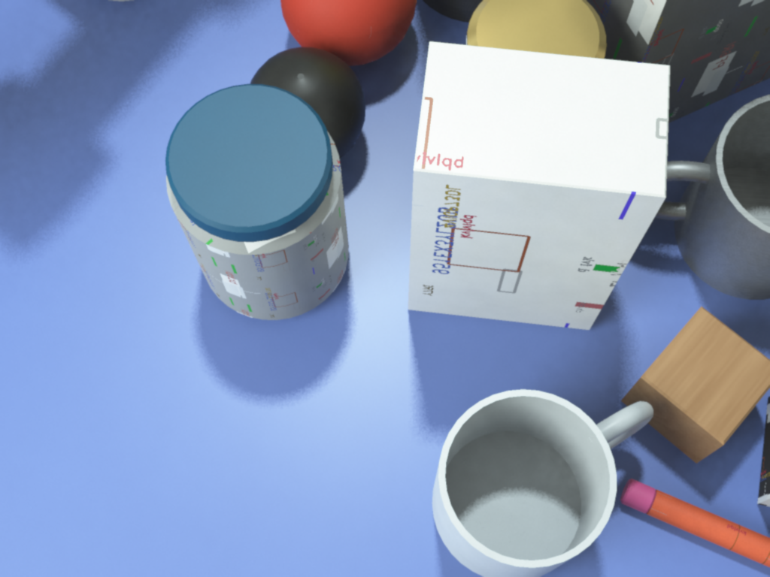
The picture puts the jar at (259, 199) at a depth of 18.3 inches.
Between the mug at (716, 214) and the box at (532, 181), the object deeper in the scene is the mug.
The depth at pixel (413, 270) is 20.3 inches.
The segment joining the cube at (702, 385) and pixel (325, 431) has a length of 7.6 inches.
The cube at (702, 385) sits 19.9 inches from the camera.
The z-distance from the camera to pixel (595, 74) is 16.8 inches.
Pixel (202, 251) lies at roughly 19.4 inches from the camera.
